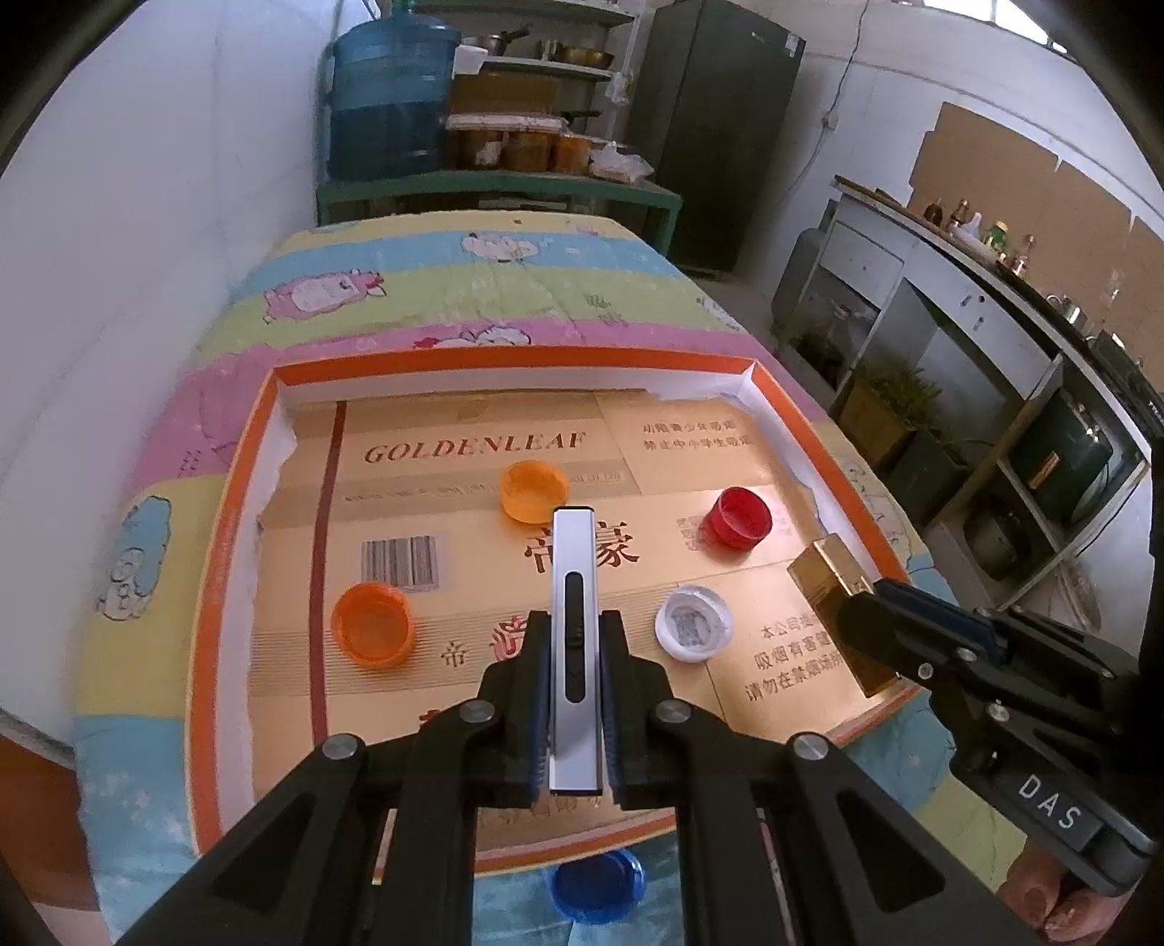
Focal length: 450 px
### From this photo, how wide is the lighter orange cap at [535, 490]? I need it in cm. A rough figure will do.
3 centimetres

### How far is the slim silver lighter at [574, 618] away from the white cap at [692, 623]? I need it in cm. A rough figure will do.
8 centimetres

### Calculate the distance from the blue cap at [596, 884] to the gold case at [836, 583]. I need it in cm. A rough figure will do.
13 centimetres

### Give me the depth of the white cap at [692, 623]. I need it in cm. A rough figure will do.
17 centimetres

